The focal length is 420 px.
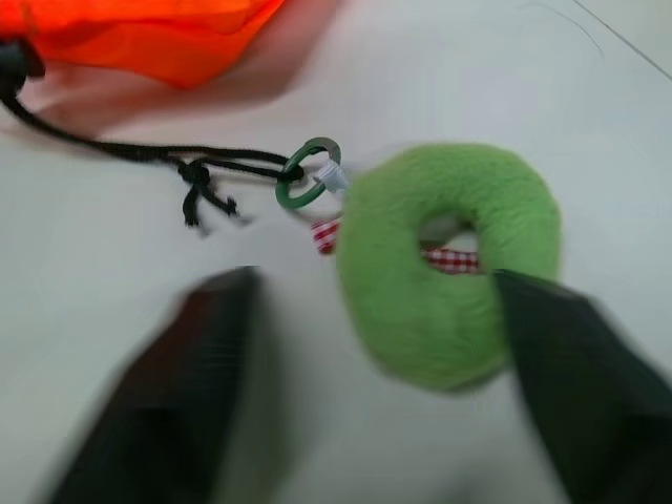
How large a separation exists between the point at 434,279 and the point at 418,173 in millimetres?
26

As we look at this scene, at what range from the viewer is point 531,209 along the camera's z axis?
0.106m

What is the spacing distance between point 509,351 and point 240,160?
0.089 metres

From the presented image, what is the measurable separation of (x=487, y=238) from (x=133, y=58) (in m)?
0.111

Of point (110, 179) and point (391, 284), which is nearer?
point (391, 284)

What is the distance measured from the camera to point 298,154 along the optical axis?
12.3 cm

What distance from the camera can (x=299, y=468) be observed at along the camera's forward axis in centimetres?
8.5

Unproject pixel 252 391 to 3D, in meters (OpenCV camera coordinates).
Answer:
(-0.017, 0.030, 0.090)

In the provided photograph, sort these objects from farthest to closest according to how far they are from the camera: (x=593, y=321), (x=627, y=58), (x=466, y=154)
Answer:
(x=627, y=58) → (x=466, y=154) → (x=593, y=321)

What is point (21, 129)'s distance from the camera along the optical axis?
119 mm

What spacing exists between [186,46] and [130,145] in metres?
0.033

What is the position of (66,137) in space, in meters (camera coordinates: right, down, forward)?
(-0.076, -0.033, 0.118)

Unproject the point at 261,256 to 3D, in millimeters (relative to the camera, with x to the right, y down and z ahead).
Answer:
(-18, 1, 109)

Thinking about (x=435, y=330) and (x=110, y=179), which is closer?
(x=435, y=330)

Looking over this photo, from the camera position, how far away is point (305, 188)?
0.121m

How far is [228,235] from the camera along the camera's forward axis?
11.1 centimetres

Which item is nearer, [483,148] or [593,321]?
[593,321]

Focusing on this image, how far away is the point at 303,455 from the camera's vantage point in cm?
8.7

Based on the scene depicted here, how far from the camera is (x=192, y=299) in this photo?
8.3cm

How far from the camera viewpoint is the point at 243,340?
8.3 cm

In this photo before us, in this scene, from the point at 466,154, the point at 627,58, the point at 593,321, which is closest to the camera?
the point at 593,321

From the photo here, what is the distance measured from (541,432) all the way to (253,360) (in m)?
0.060
